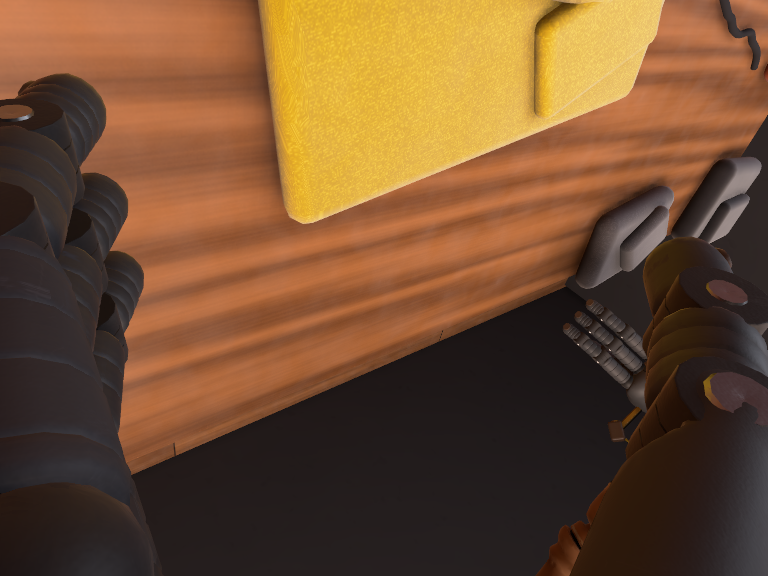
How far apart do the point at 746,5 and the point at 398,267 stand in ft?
1.991

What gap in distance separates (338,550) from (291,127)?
155.6cm

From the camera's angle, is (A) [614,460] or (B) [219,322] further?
(A) [614,460]

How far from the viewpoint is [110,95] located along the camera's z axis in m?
0.312

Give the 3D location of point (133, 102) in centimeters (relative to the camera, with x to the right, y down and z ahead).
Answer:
(-15.1, -11.2, 32.2)

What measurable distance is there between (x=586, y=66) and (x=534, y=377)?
6.684ft

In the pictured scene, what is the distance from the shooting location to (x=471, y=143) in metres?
0.482

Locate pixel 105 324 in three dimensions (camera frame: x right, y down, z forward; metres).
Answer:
(-0.063, 0.008, 0.121)

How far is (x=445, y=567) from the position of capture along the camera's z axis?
5.396 feet

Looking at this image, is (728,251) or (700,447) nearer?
(700,447)

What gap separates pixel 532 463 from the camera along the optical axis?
2009mm

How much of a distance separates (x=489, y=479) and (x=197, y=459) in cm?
101.5

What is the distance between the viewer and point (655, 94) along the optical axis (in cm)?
71.4

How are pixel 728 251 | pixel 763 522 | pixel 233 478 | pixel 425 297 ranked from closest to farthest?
pixel 763 522 < pixel 425 297 < pixel 233 478 < pixel 728 251

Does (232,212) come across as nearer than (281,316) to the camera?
Yes

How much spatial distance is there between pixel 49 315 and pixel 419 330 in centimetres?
65.5

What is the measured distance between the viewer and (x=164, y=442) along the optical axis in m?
0.527

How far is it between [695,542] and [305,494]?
182.3 cm

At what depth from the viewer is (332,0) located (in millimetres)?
322

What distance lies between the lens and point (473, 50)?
41.6 centimetres

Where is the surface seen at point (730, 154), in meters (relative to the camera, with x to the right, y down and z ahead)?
(0.677, -0.261, 1.045)

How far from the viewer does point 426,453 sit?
1957 mm

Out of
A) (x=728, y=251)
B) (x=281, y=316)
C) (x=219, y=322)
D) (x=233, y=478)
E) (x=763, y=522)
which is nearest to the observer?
(x=763, y=522)
